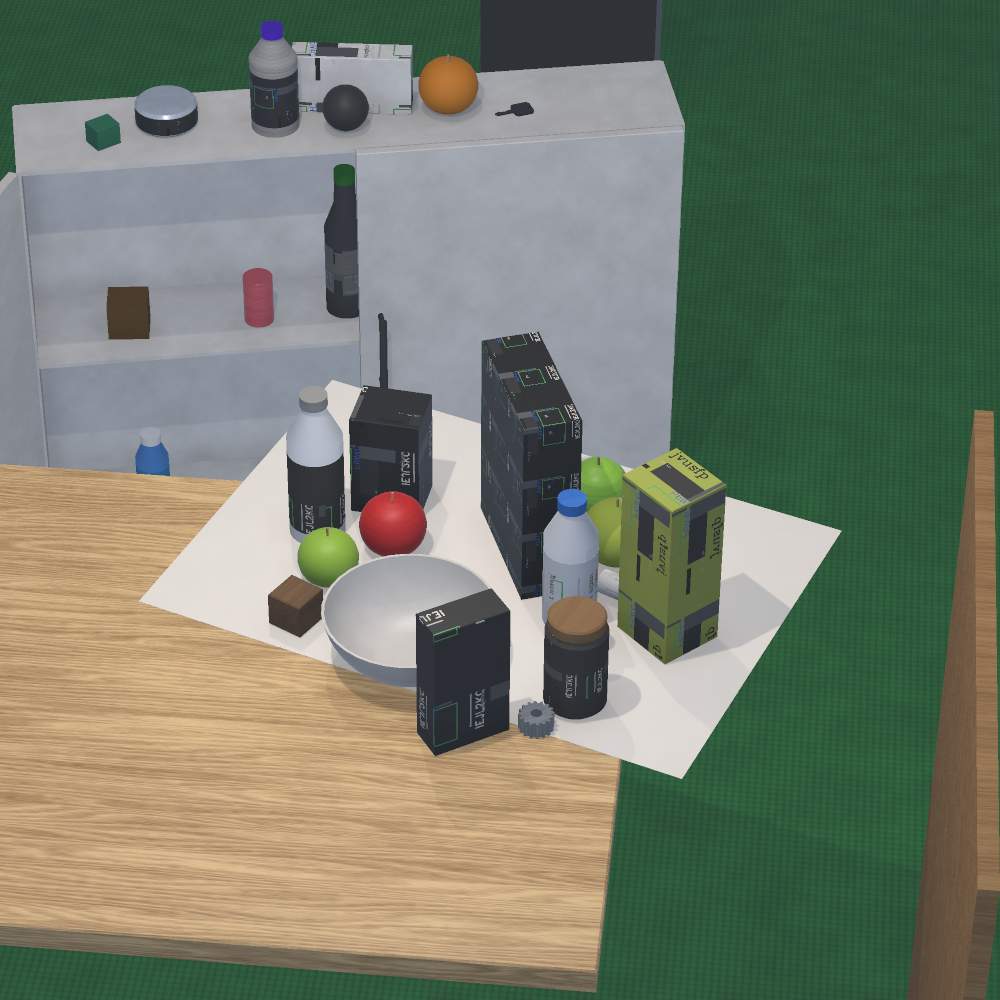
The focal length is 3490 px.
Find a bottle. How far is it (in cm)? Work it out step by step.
Pixel: (315, 467)
Edges: (287, 465), (343, 463)
Size in pixels = √((343 − 287)² + (465 − 463)²) = 56 px
True size ≈ 5.9 cm
Depth = focal length × true size / size in pixels = 3490 × 5.9 / 56 = 367.7 cm
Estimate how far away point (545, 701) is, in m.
3.528
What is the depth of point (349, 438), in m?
3.724
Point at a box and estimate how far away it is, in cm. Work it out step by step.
Pixel: (390, 445)
Edges: (390, 389), (391, 491)
Size in pixels = √((391 − 390)² + (491 − 389)²) = 102 px
True size ≈ 11.0 cm
Depth = focal length × true size / size in pixels = 3490 × 11.0 / 102 = 376.4 cm
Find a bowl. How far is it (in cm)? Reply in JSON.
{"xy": [388, 610], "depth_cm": 363.0}
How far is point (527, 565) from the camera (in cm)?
364.2
